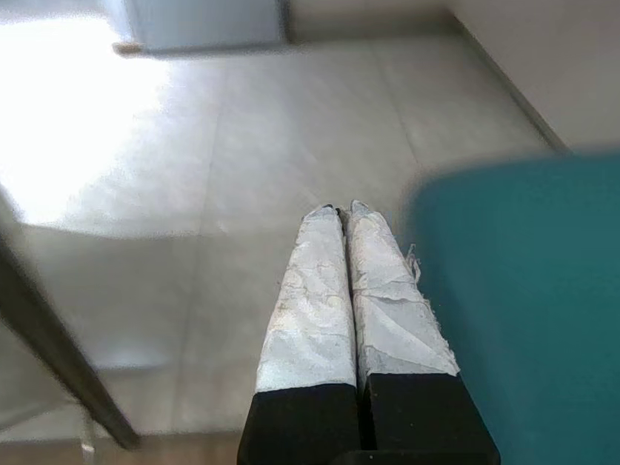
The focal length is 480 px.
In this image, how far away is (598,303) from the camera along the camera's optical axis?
0.858 feet

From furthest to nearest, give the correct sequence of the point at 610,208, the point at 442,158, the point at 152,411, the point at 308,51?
the point at 308,51, the point at 442,158, the point at 152,411, the point at 610,208

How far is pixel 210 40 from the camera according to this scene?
2.045 meters

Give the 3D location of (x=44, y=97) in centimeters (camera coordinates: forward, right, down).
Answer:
(182.4, -101.7, -51.7)

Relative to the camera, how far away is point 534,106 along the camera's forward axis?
142.9 cm

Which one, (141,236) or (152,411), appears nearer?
(152,411)

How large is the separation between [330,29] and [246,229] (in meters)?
1.295

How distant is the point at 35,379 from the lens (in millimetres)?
907

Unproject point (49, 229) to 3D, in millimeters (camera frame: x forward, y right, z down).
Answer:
(1244, -684, -7)

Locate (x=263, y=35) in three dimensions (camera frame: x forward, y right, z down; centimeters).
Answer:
(204.5, -19.7, -83.0)

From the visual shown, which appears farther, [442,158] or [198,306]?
[442,158]

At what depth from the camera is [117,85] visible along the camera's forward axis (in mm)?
1873

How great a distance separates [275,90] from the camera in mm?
1805

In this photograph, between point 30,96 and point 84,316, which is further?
point 30,96

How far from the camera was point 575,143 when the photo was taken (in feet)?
4.078

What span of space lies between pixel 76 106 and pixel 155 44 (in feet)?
1.596

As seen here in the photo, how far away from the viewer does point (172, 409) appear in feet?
2.831

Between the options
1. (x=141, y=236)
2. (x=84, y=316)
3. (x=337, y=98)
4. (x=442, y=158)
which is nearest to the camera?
(x=84, y=316)

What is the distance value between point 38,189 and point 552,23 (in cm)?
149.8

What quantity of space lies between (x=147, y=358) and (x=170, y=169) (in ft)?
2.182

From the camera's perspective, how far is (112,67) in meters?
2.006

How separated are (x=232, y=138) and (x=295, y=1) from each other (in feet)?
2.826

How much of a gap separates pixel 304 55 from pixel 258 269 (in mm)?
1240
